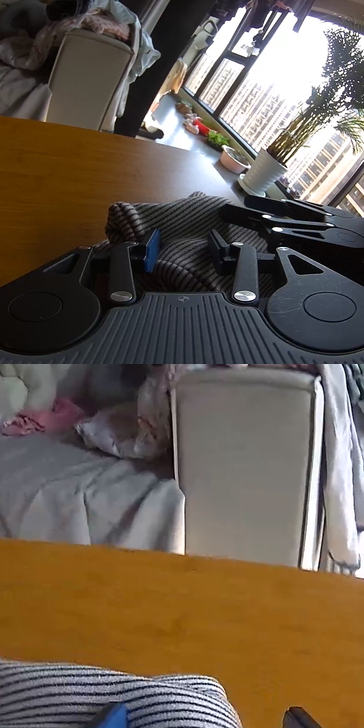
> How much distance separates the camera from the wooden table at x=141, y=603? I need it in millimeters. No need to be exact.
317
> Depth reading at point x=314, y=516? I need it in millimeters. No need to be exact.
747
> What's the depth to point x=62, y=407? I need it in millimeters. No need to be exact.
1333
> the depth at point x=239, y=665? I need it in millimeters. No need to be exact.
254
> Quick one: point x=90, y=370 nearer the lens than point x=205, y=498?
No.
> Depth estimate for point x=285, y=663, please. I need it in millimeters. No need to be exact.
252
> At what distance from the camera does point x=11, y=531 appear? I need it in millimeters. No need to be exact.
950
